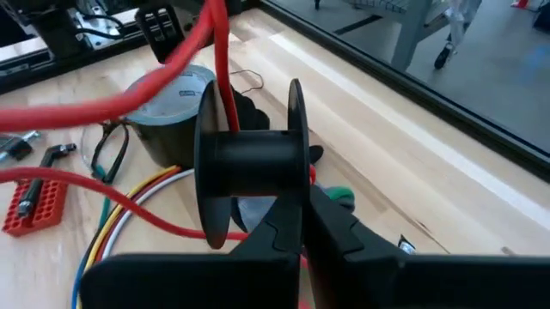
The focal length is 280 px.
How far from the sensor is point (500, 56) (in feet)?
5.884

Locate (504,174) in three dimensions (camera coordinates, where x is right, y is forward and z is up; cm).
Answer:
(24.3, 29.0, -2.3)

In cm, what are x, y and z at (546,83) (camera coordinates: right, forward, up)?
(156.7, 158.8, 39.4)

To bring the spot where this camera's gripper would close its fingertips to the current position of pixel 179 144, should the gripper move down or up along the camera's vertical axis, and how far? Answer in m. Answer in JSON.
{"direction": "up", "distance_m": 0.027}

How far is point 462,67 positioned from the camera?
5.684ft

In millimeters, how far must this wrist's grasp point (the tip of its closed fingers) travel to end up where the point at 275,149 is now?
22

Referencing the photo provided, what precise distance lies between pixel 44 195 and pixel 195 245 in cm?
17.9

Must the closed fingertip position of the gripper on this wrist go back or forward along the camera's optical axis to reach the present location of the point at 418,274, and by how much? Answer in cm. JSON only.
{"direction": "back", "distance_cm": 7.4}

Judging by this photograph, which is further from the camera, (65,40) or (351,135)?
(65,40)

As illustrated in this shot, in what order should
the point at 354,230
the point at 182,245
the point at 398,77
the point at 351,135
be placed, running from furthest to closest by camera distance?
the point at 398,77, the point at 351,135, the point at 182,245, the point at 354,230

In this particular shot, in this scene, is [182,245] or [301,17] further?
[301,17]

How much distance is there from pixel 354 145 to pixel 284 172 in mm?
237

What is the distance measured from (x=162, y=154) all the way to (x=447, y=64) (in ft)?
6.510

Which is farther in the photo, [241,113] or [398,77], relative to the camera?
[398,77]

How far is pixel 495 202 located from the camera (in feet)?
0.886

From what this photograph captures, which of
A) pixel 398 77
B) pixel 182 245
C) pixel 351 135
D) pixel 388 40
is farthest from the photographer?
pixel 388 40

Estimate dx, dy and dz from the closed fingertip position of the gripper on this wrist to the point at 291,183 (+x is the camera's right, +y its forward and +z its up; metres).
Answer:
(-0.003, 0.005, 0.006)

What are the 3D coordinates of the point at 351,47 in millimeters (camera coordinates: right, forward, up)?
(126, 451, 170)

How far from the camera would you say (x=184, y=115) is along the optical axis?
0.274 meters

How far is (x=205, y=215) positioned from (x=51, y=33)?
521mm

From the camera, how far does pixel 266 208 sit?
20.7 centimetres

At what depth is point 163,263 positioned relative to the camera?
34mm

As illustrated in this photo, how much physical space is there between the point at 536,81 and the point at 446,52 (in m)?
0.530

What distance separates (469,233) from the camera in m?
0.252

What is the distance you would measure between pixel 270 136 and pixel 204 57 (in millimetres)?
413

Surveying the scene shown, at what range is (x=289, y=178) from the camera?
0.370 ft

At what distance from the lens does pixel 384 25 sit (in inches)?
83.53
